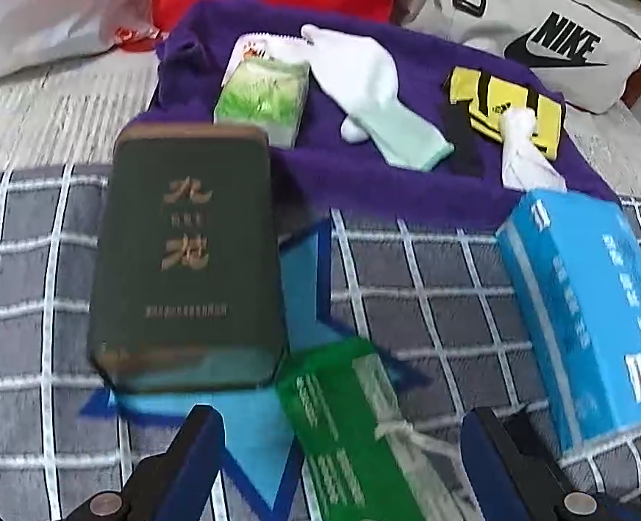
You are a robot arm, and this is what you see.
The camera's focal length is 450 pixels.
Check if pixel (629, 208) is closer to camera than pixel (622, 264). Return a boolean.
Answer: False
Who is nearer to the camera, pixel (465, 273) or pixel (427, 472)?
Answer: Pixel (427, 472)
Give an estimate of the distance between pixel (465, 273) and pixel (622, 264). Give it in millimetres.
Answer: Approx. 103 mm
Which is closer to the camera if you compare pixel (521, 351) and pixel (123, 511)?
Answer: Pixel (123, 511)
